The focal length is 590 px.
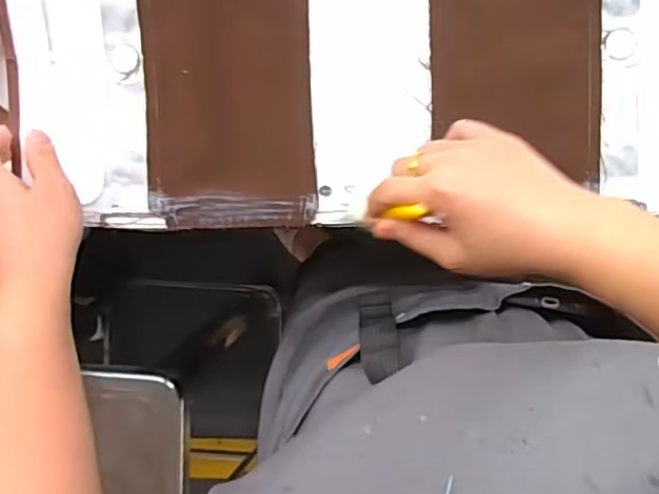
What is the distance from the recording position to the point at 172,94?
17.44 inches

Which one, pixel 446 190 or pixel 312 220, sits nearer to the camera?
pixel 446 190

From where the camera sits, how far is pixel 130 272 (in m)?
1.296

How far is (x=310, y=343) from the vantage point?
52.2cm

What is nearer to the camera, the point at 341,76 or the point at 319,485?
the point at 319,485

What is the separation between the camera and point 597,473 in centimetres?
17.3

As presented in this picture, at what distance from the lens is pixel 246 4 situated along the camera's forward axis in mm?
441

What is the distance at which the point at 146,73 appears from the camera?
442 mm

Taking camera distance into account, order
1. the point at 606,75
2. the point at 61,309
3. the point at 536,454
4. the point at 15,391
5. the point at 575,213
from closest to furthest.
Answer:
the point at 536,454 → the point at 575,213 → the point at 15,391 → the point at 61,309 → the point at 606,75

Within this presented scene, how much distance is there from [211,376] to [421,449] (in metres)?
1.026

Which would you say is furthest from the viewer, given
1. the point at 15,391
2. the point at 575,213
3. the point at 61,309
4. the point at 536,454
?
the point at 61,309

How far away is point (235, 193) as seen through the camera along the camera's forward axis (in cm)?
45.6

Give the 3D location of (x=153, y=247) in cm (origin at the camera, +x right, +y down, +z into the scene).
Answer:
(-36.7, 0.0, 129.8)

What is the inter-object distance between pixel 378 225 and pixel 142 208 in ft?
0.625

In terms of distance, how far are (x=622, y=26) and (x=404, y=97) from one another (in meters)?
0.164

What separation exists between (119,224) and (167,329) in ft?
3.046

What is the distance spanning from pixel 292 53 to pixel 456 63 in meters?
0.122

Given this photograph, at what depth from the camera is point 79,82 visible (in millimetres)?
445

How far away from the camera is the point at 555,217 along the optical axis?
0.924ft

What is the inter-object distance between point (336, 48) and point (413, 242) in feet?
0.603

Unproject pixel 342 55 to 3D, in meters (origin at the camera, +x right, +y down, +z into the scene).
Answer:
(0.011, -0.143, 0.441)

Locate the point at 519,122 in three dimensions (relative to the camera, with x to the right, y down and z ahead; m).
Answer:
(0.139, -0.091, 0.420)

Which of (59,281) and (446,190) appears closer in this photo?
(446,190)
